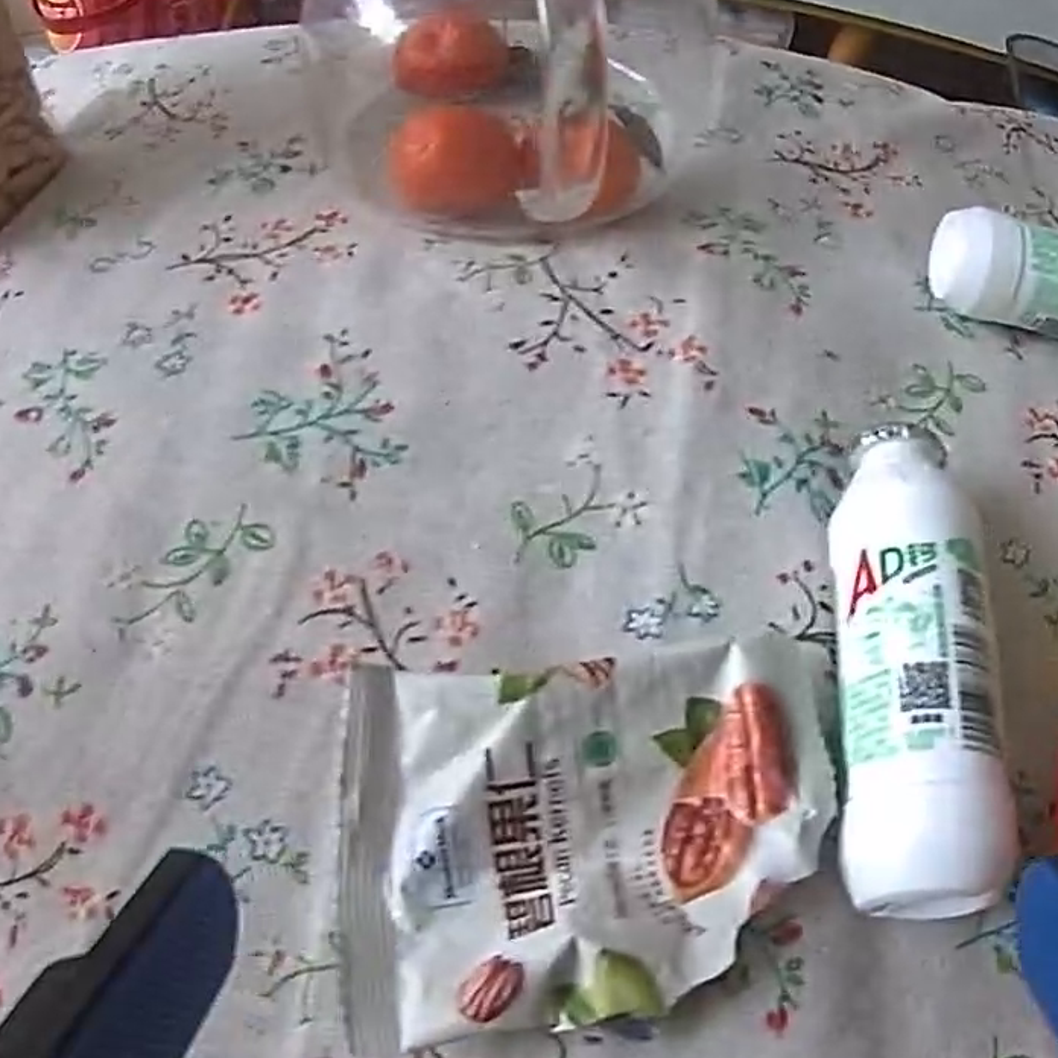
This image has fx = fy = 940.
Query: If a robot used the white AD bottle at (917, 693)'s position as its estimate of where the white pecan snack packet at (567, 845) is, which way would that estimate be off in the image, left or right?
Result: right
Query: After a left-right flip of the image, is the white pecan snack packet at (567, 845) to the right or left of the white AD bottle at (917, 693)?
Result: right
